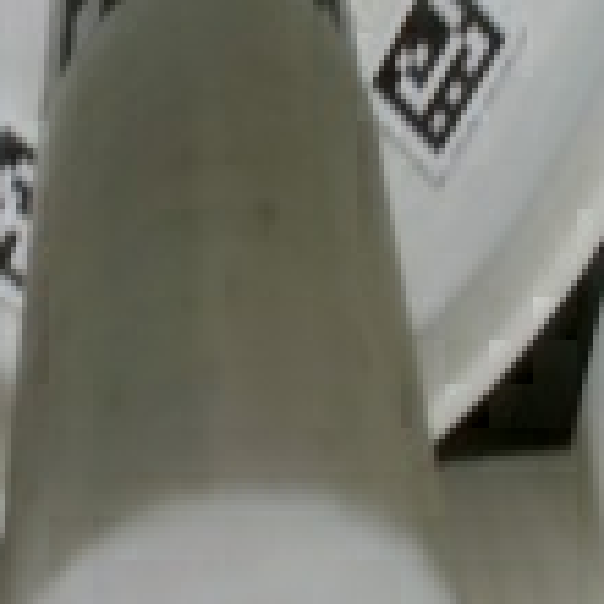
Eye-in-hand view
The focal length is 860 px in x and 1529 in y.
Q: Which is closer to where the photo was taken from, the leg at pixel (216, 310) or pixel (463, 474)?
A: leg at pixel (216, 310)
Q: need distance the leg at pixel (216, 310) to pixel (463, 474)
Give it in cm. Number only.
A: 17.0
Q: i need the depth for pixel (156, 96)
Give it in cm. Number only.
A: 8.4
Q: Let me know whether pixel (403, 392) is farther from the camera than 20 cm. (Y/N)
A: N
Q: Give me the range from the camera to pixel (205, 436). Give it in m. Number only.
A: 0.068
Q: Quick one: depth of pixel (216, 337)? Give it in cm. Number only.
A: 7.2
